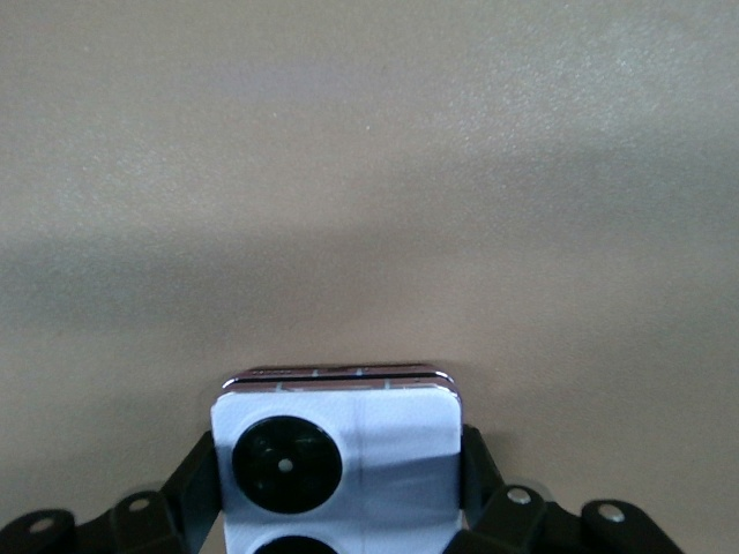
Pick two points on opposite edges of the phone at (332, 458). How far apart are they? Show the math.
Real span: about 7.2 cm
Endpoints: (218, 458), (458, 458)
Apparent span = 458 - 218 = 240 px
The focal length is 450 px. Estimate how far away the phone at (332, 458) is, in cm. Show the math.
Depth = focal length * real span / apparent span = 450 * 7.2 / 240 = 13.5 cm
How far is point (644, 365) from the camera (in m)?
0.15
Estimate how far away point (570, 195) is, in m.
0.14
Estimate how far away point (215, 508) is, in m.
0.14
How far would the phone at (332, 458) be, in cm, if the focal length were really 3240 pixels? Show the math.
Depth = focal length * real span / apparent span = 3240 * 7.2 / 240 = 97.2 cm
